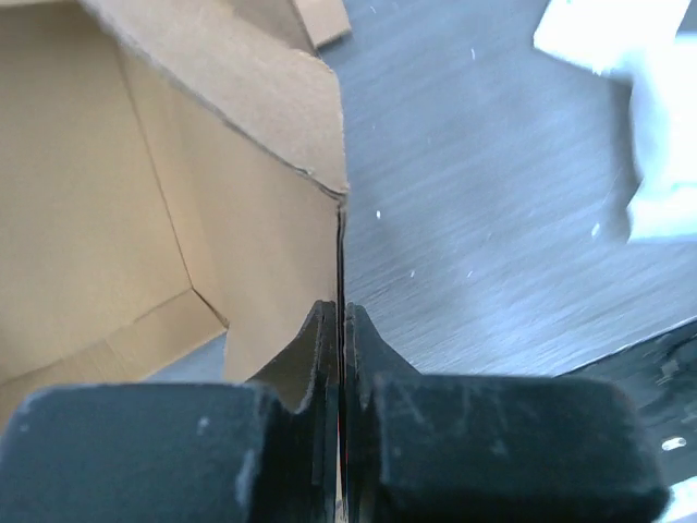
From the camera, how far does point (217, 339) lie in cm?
39.9

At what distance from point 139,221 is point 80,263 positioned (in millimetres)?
59

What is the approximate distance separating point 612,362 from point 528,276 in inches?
3.87

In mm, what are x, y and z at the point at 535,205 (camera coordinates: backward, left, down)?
(-379, -165, -52)

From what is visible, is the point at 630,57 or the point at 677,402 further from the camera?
the point at 630,57

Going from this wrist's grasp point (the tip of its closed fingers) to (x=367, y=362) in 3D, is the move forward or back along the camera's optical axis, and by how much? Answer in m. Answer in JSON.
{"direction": "back", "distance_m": 0.057}

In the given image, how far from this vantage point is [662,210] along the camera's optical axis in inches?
13.49

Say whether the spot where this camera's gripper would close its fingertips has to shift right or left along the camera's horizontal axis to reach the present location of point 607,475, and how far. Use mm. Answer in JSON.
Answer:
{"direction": "right", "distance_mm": 22}

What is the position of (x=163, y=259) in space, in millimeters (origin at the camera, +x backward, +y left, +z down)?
(-386, 168, -4)

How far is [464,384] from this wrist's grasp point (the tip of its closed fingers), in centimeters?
11.6

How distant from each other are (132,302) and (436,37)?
0.380 m

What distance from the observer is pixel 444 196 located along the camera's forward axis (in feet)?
1.281

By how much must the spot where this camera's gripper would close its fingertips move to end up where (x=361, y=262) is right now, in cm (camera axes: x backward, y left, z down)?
(-24.4, -1.4, -2.0)

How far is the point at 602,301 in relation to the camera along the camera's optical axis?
0.363m

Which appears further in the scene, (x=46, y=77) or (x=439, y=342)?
(x=439, y=342)

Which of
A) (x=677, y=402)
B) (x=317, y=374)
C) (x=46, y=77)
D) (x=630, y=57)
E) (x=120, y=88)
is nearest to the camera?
(x=317, y=374)

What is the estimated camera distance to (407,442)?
3.3 centimetres

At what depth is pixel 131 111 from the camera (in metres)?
0.309

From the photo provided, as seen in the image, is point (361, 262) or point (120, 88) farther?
point (361, 262)

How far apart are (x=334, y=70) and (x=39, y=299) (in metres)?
0.334

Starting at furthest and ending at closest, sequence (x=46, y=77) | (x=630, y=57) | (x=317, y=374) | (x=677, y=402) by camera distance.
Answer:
(x=630, y=57)
(x=677, y=402)
(x=46, y=77)
(x=317, y=374)

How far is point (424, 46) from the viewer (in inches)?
16.06

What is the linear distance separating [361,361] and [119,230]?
1.072 ft

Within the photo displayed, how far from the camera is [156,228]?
366 mm

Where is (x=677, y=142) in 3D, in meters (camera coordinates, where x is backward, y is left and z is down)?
(-0.330, -0.257, -0.095)

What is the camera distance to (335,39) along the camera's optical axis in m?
0.421

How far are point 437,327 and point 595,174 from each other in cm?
19.4
